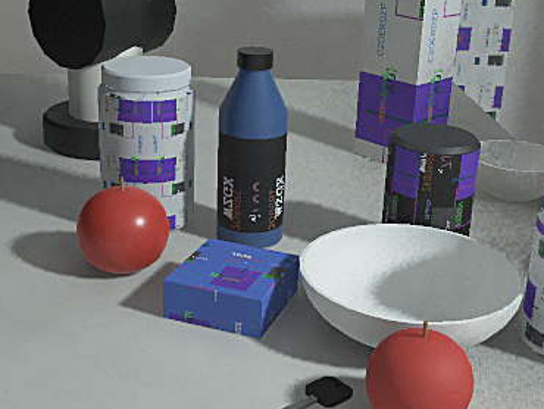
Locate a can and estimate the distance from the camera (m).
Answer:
(431, 177), 0.701 m

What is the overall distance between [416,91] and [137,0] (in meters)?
0.307

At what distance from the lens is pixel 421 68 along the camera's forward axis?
3.045ft

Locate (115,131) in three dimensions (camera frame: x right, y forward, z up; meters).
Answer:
(-0.131, 0.749, 0.061)

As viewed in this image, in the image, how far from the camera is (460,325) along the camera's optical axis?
0.568 metres

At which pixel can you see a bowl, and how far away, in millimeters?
(518, 159), 946 millimeters

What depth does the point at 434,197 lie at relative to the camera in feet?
2.319

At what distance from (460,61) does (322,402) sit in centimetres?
181.2

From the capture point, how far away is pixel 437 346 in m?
0.518

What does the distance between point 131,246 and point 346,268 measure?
0.543 ft

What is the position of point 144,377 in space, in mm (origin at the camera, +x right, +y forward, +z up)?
(-82, 582, -111)

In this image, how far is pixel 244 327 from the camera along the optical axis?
63.1cm

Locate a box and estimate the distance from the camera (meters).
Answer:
(406, 49), 0.929 meters

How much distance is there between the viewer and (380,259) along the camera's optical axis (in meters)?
0.708

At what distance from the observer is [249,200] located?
2.467 feet

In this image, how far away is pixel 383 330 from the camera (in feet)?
1.882
